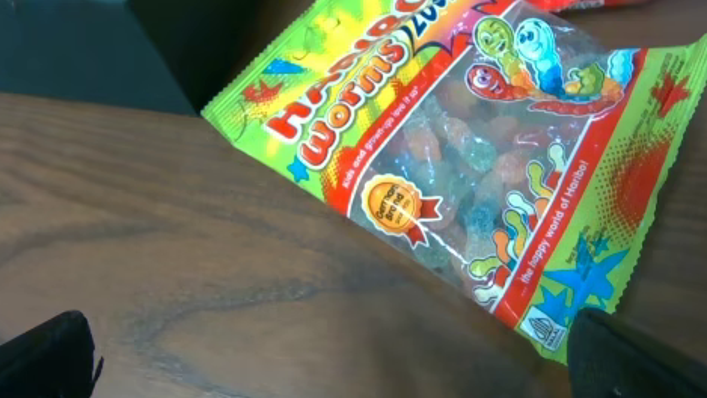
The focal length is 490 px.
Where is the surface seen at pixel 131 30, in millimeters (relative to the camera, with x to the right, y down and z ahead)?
(-92, -70, 193)

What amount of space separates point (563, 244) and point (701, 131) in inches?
3.61

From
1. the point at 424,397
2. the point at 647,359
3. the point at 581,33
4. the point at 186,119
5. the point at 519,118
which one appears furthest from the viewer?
the point at 186,119

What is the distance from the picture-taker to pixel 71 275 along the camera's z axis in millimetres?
215

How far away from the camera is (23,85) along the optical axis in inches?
10.22

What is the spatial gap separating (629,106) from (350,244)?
0.12 m

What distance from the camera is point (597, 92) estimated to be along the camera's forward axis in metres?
0.20

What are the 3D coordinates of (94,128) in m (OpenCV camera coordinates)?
(-0.140, -0.038, 0.252)

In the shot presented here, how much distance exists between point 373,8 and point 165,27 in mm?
101

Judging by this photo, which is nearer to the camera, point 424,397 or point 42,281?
point 424,397

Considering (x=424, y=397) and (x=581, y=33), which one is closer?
(x=424, y=397)

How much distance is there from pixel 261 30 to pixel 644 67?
0.19 meters

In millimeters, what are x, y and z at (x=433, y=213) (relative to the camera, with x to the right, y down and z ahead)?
(29, 5, 183)

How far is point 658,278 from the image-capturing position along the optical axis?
0.19 metres

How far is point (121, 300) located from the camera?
0.677 feet

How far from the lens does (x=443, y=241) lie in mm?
180

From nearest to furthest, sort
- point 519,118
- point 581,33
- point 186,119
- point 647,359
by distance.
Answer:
point 647,359, point 519,118, point 581,33, point 186,119

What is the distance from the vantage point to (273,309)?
0.649 ft

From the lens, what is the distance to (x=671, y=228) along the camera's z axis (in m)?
0.20

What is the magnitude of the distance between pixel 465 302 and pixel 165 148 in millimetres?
160

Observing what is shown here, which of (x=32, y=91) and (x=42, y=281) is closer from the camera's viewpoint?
(x=42, y=281)

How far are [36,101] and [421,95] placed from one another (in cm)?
22.0

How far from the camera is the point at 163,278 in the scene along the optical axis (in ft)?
0.69
